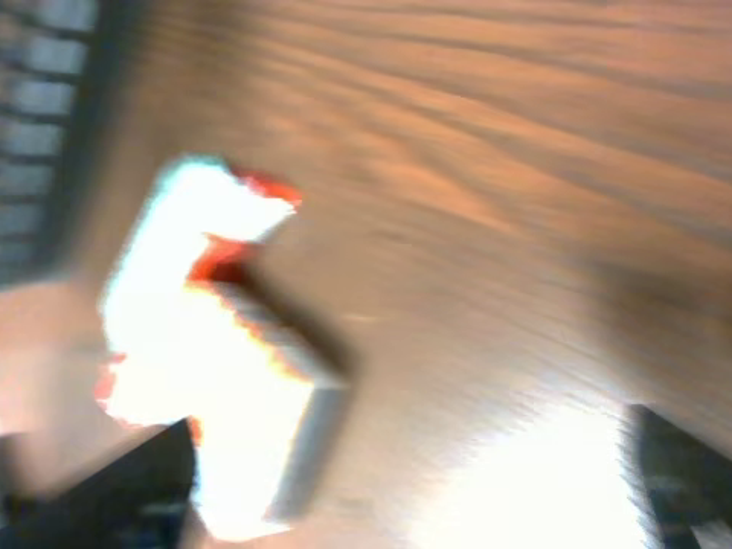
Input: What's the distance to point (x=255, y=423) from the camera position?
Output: 20.3 centimeters or so.
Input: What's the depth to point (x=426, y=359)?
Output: I'd estimate 17.9 centimeters.
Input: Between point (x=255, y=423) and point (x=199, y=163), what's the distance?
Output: Looks like 19.2 centimeters.
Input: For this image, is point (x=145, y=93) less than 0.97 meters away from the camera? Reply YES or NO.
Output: YES
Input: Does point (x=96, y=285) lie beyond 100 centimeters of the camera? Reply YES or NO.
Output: NO
